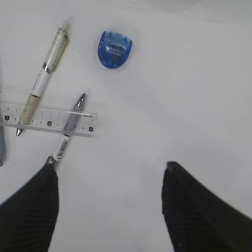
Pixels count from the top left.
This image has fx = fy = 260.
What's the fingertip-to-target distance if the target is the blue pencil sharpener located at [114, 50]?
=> 19.7 centimetres
